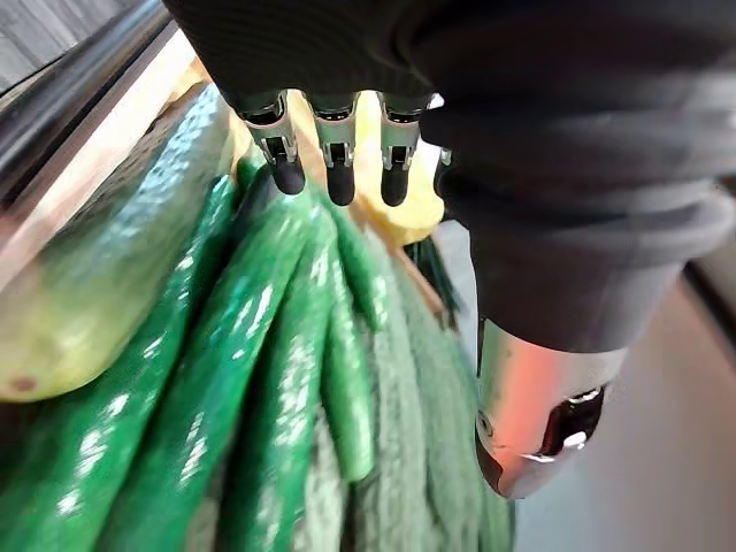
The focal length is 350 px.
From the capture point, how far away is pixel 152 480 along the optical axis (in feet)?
0.437

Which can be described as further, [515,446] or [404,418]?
[404,418]

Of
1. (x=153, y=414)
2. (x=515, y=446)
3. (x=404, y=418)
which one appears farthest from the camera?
(x=404, y=418)

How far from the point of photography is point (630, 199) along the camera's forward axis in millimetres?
54

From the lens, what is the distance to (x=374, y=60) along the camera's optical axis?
0.227ft

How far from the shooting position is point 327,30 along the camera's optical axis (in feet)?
0.211

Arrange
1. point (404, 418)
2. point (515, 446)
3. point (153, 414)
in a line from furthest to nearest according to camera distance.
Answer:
point (404, 418), point (153, 414), point (515, 446)

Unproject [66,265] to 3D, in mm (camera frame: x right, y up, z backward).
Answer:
(-112, 8, -125)

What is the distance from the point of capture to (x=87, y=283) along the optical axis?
0.414 ft

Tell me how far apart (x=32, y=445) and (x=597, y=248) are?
172mm

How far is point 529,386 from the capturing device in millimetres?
83

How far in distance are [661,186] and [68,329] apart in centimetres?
16.4

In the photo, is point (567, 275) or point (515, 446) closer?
point (567, 275)

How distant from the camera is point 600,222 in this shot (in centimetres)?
5.7

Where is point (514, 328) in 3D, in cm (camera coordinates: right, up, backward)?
(3.0, -0.9, -7.6)

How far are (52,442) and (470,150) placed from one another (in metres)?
0.156

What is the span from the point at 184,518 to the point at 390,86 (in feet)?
0.561

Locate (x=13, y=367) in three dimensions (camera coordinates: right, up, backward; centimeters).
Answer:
(-11.5, -2.5, -10.8)

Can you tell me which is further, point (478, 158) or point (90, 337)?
point (90, 337)

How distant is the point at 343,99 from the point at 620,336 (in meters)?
0.117

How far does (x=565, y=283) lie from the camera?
64 millimetres

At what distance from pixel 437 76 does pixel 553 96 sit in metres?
0.020

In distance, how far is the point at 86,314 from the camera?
123 mm
